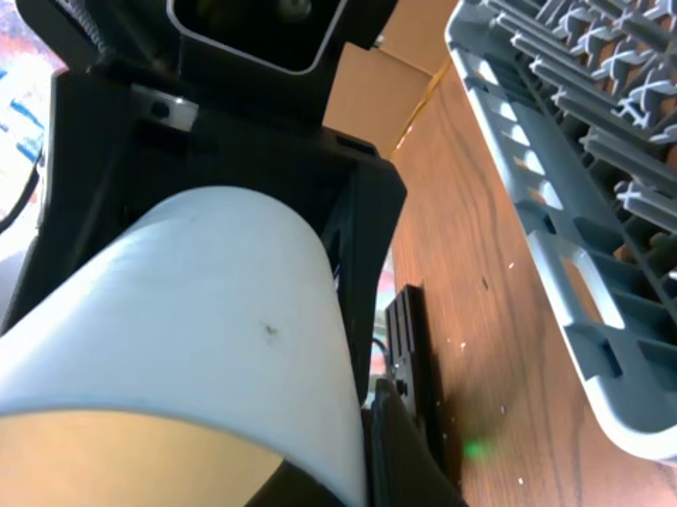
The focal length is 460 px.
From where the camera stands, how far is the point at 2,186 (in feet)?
3.002

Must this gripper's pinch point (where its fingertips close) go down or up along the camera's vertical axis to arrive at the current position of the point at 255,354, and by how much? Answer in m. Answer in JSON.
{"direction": "up", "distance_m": 0.020}

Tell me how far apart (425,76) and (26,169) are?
0.771 meters

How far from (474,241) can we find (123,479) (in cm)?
45.2

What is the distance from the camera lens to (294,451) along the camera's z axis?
55 millimetres

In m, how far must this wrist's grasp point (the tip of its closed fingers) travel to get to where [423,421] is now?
0.392

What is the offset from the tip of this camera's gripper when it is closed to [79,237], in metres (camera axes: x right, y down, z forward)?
(-0.061, -0.038, 0.009)

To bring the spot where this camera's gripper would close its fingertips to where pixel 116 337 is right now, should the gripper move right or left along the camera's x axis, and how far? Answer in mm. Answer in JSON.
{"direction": "left", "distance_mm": 34}

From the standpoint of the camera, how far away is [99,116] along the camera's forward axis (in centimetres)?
11.9

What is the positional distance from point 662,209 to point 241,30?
0.669 ft

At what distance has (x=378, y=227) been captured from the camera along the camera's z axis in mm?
140

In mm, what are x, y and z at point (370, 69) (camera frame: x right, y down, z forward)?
(53, -303, 749)

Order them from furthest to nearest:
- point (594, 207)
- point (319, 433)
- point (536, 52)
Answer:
1. point (536, 52)
2. point (594, 207)
3. point (319, 433)

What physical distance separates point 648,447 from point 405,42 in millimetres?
688

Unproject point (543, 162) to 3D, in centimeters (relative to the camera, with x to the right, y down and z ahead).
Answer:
(15.2, -6.7, 33.2)

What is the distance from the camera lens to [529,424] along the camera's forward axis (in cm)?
34.9

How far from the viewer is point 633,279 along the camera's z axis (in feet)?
0.896

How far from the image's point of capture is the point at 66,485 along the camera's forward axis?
96 millimetres

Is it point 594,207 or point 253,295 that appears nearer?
point 253,295

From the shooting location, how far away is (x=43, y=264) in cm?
9.5

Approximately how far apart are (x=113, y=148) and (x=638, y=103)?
352 mm

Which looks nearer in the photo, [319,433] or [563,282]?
[319,433]

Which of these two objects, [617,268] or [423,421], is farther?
[423,421]

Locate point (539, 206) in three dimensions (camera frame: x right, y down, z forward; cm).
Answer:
(12.6, -3.0, 28.1)

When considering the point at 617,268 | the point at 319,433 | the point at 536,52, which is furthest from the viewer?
the point at 536,52

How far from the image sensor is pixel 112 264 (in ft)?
0.269

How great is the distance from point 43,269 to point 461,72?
0.410 meters
